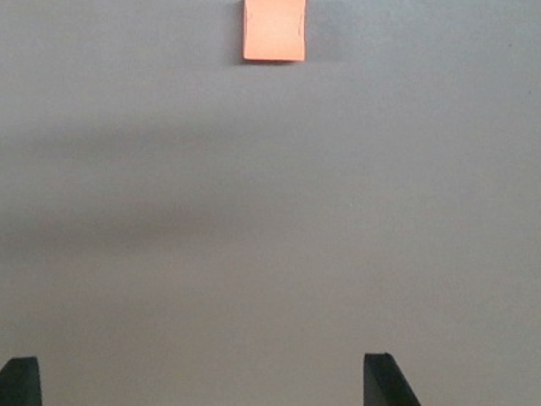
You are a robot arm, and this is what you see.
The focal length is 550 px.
- Must the jaws be moved left so they line up with the orange block seen at 274,14?
[A] Yes
[B] No
- [B]
- Please report the up or down distance, in the wrist camera image, between the gripper's pointing line and the orange block seen at 274,14.
[A] 16.0 cm up
[B] 16.0 cm down
- [A]
- how much further does the gripper need to advance to be level with the orange block seen at 274,14
[A] 39.4 cm
[B] 59.3 cm
- [A]
